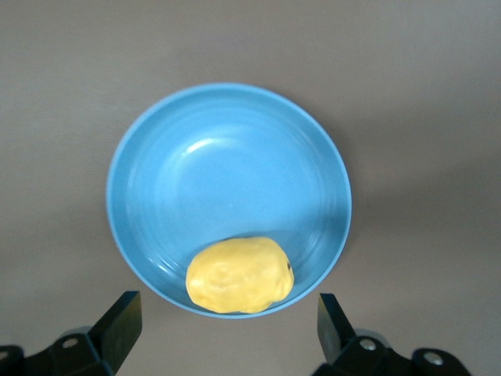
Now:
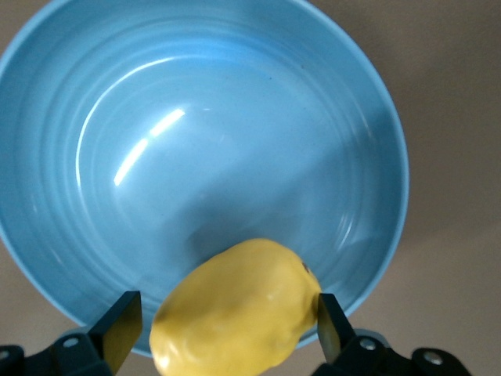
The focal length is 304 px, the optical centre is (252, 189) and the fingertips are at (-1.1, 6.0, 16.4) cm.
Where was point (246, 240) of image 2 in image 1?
[259, 236]
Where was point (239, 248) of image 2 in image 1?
[253, 239]
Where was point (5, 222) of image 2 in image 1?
[113, 188]
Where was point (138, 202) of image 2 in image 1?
[189, 193]
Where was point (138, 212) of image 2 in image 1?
[188, 199]
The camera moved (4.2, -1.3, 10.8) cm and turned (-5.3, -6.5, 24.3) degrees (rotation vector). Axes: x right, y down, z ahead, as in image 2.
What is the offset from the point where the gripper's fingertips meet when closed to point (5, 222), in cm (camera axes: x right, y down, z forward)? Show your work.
Match in image 1: (113, 188)
Lens distortion: small
Without the rotation = (113, 188) rotated by (5.3, 6.5, -24.3) degrees = (158, 209)
Disparity in x = 158 - 5 = 153 px
Pixels from centre = 158 - 252 = -94 px
Depth = (focal length * move right - pixels from centre * move ahead) / disparity = (304 * 4.2 - (-94) * 10.8) / 153 = (1276.8 - (-1015.2)) / 153 = 2292 / 153 = 15.0 cm
Right of the camera = (x - centre x) * depth / focal length = (5 - 252) * 15.0 / 304 = -12.2 cm
Down from the camera = (y - centre y) * depth / focal length = (222 - 189) * 15.0 / 304 = 1.6 cm
From the fingertips = (right, down, depth) - fingertips = (-12.2, 1.6, 15.0) - (-1.1, 6.0, 16.4) = (-11.1, -4.4, -1.4) cm
Would closing now pinch that exact spot? no
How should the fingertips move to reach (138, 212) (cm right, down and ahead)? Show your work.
Match in image 1: (188, 199)
Lens distortion: small
Without the rotation = (188, 199) rotated by (5.3, 6.5, -24.3) degrees = (226, 190)
Disparity in x = 226 - 138 = 88 px
Pixels from centre = 226 - 252 = -26 px
Depth = (focal length * move right - pixels from centre * move ahead) / disparity = (304 * 4.2 - (-26) * 10.8) / 88 = (1276.8 - (-280.8)) / 88 = 1557.6 / 88 = 17.7 cm
Right of the camera = (x - centre x) * depth / focal length = (138 - 252) * 17.7 / 304 = -6.6 cm
Down from the camera = (y - centre y) * depth / focal length = (212 - 189) * 17.7 / 304 = 1.3 cm
From the fingertips = (right, down, depth) - fingertips = (-6.6, 1.3, 17.7) - (-1.1, 6.0, 16.4) = (-5.5, -4.7, 1.3) cm
Would closing now pinch that exact spot? no
